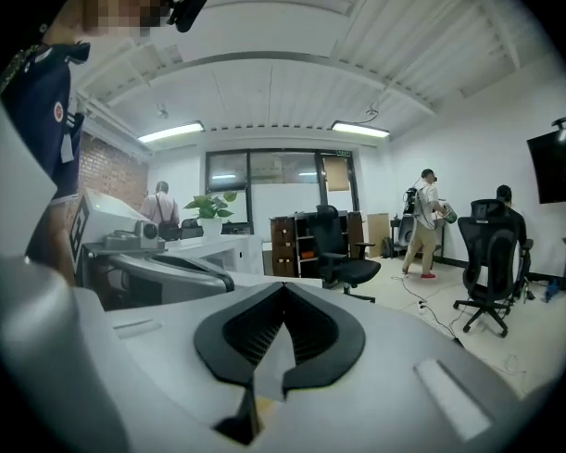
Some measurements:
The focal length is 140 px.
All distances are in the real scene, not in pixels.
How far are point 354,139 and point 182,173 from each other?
That's roughly 376.4 cm.
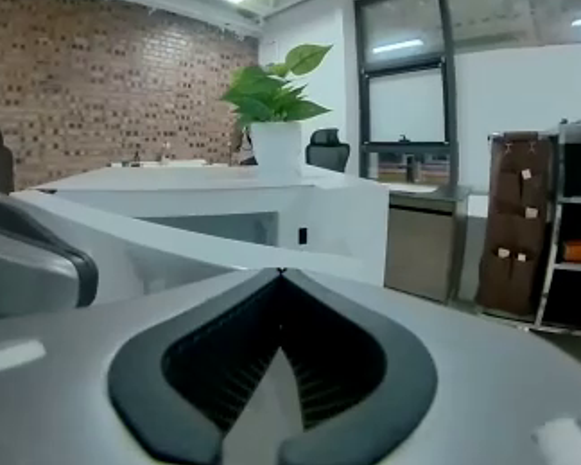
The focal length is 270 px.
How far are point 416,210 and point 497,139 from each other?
That's roughly 53.4 cm.
